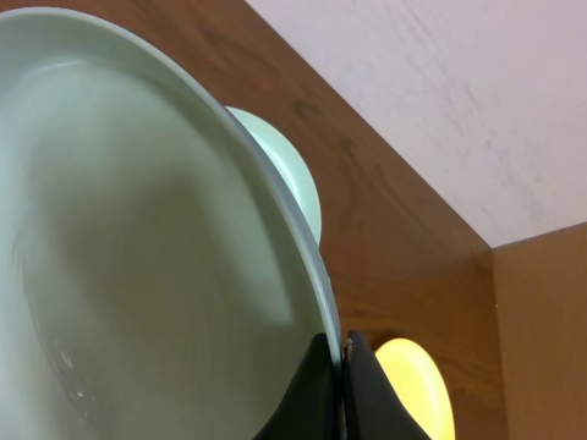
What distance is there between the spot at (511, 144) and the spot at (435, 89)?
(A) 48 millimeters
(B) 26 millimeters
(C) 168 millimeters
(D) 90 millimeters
(C)
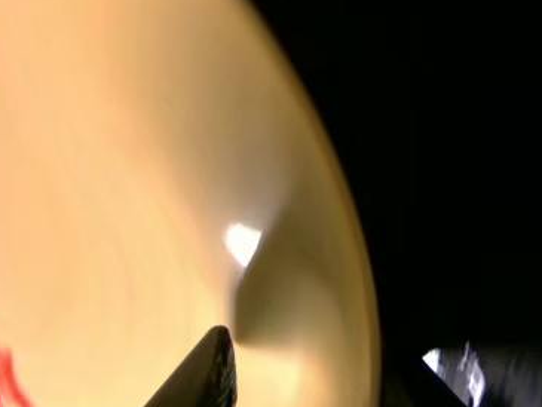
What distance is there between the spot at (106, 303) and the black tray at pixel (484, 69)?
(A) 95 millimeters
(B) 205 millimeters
(A)
